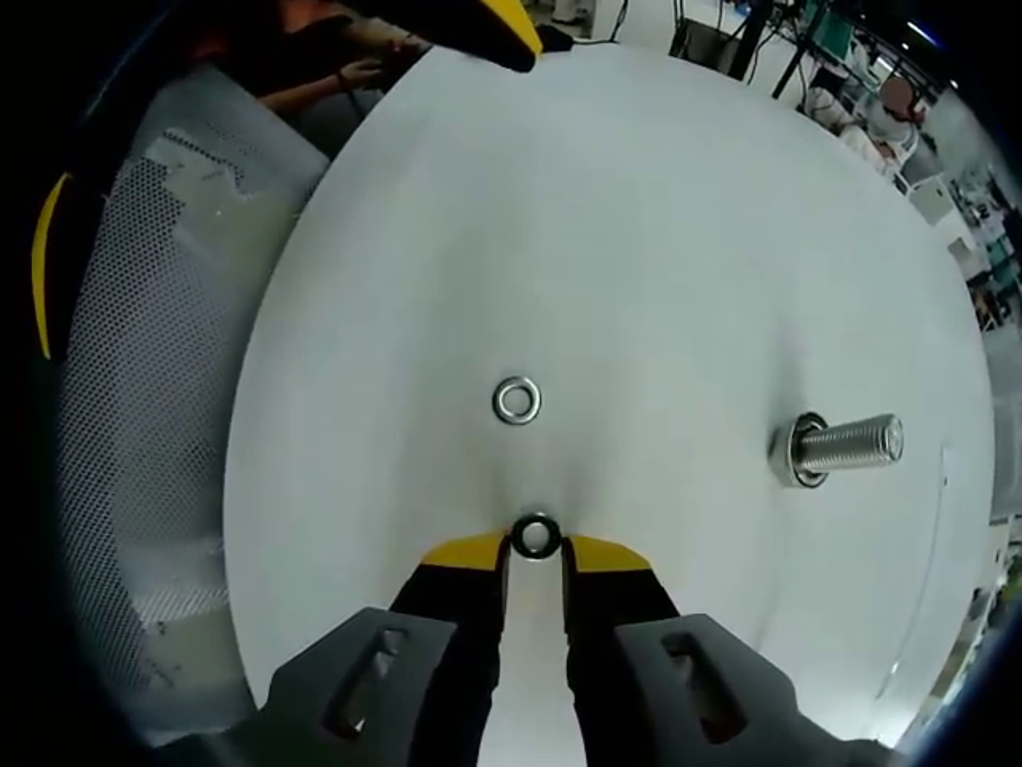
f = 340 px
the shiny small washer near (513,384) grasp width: 1.9 cm
